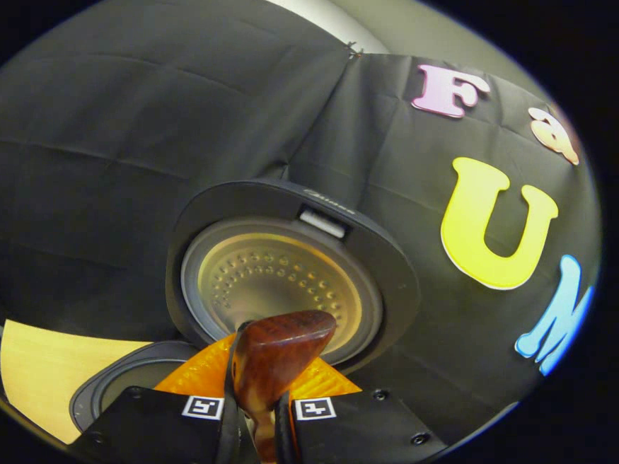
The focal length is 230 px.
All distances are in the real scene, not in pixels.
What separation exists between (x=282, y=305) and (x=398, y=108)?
0.794m

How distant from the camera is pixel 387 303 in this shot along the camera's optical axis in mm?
152

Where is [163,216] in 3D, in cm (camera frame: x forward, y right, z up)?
(56.2, -42.2, 5.9)

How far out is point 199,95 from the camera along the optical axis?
51.3 cm

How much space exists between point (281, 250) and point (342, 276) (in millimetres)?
48

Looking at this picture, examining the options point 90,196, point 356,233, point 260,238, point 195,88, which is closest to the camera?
point 356,233

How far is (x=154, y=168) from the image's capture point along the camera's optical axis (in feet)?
1.671

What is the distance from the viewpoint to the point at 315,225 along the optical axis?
0.466ft

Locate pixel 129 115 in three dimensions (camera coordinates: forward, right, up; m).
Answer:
(0.406, -0.470, 0.395)

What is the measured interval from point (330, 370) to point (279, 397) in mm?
33

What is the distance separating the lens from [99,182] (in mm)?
412

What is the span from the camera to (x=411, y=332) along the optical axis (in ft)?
1.592

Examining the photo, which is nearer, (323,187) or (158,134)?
(158,134)

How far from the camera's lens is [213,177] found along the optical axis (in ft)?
2.057

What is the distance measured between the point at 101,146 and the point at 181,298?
0.588 m

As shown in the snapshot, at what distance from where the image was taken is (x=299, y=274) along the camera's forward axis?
0.549 feet

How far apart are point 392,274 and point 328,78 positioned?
0.968 metres

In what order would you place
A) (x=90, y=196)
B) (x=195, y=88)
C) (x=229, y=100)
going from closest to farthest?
(x=90, y=196) < (x=195, y=88) < (x=229, y=100)

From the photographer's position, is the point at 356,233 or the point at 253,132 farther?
the point at 253,132

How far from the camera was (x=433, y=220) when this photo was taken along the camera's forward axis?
52.6 cm

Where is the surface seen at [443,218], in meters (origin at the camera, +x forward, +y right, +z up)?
(0.510, 0.351, 0.044)

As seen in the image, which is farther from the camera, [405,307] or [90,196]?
[90,196]

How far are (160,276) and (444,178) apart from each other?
3.010ft
